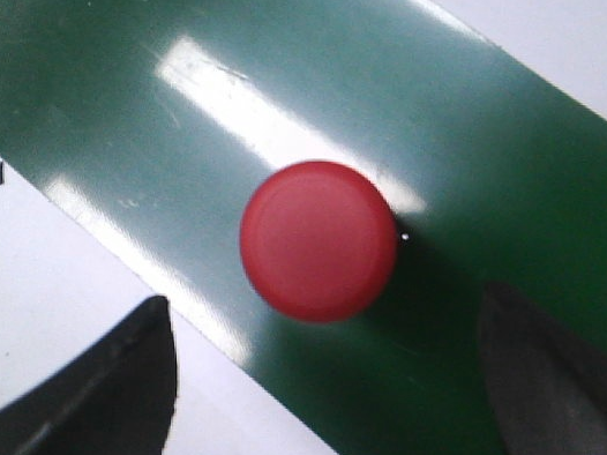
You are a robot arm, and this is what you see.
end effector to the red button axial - 2.3 centimetres
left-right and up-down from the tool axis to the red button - left: 0.4 centimetres, then up: 1.3 centimetres
